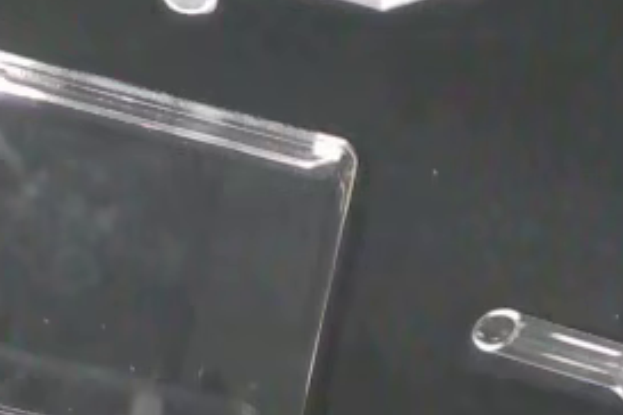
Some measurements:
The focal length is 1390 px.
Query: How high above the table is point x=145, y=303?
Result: 0.0 centimeters.
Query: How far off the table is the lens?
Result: 30.8 centimeters.
